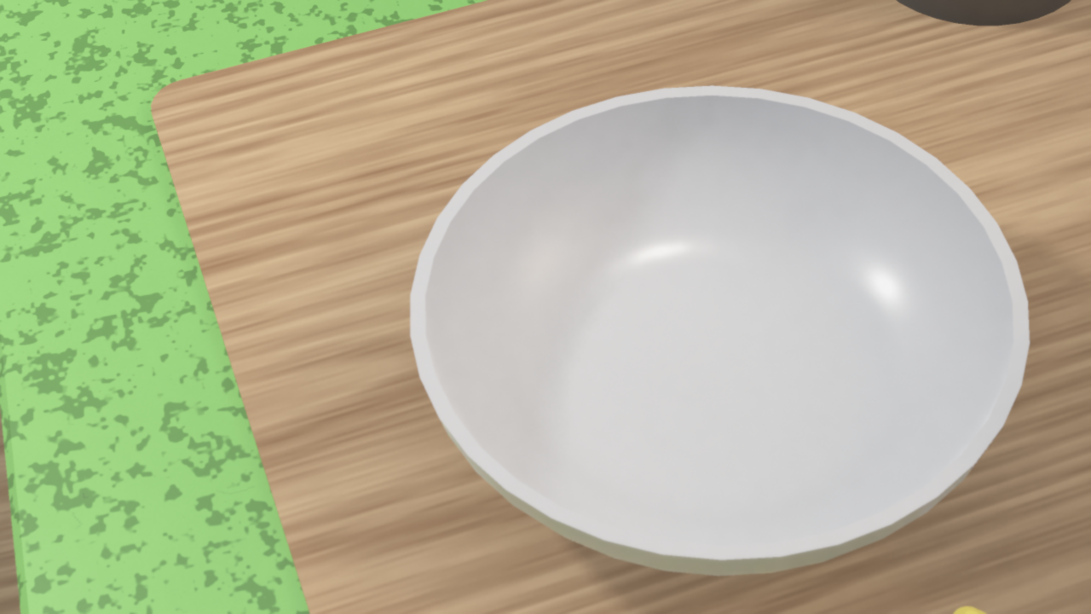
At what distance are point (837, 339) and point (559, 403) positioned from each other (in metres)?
0.061

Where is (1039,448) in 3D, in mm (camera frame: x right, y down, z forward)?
(101, 29, 387)

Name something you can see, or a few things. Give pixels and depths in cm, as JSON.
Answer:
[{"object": "bowl", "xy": [718, 328], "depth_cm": 40.5}]

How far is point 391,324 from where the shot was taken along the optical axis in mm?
414

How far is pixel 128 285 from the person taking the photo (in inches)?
16.83

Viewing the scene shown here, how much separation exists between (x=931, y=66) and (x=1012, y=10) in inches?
1.00

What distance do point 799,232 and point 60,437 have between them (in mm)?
165

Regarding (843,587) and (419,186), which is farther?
(419,186)

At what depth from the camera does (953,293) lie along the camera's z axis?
1.285 ft

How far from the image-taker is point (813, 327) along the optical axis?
1.327 ft

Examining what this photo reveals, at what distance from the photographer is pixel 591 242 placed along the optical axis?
16.33 inches

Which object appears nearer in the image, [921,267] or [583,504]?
[583,504]

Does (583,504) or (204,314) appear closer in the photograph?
(583,504)

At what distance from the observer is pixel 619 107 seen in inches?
16.15

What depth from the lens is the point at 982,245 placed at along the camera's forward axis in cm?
38.5

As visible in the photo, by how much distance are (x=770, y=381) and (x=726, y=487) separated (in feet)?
0.094

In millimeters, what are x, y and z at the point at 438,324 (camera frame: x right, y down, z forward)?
(-22, 4, 382)

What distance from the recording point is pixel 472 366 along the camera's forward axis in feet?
1.269
